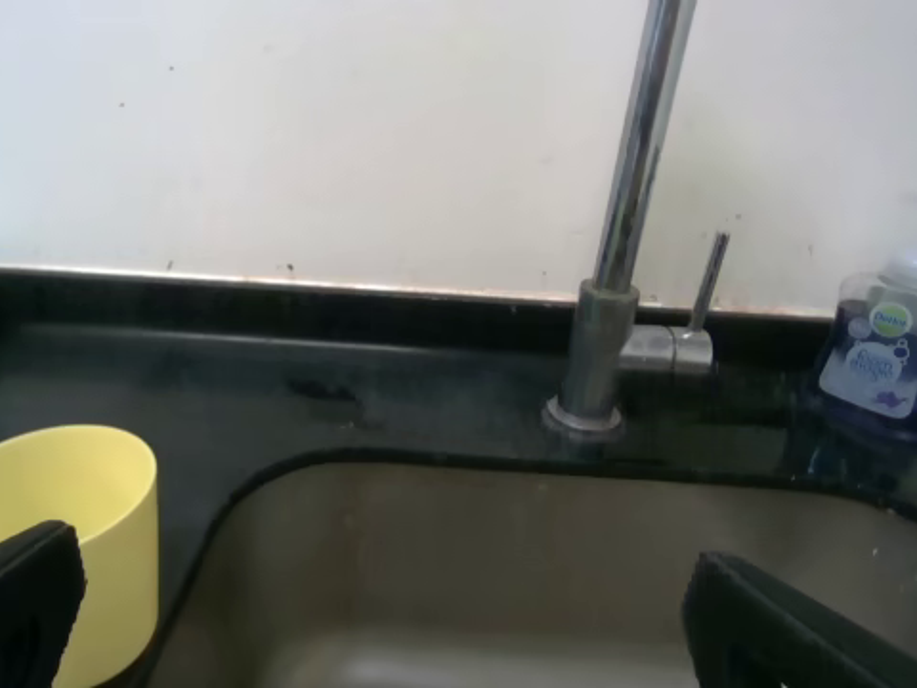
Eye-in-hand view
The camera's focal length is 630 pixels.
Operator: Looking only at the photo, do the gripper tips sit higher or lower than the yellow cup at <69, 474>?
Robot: Lower
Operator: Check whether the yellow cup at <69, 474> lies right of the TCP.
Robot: No
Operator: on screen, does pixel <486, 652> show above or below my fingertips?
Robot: Below
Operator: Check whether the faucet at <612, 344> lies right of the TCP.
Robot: Yes
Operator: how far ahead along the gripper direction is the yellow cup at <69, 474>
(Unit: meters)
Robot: 0.139 meters
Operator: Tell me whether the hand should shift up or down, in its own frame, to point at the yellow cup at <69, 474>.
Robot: Down
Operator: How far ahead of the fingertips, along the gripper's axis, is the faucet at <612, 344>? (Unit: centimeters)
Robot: 28.3 centimeters
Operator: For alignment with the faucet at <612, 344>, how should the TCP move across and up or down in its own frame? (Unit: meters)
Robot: 0.139 meters to the right, 0.108 meters down
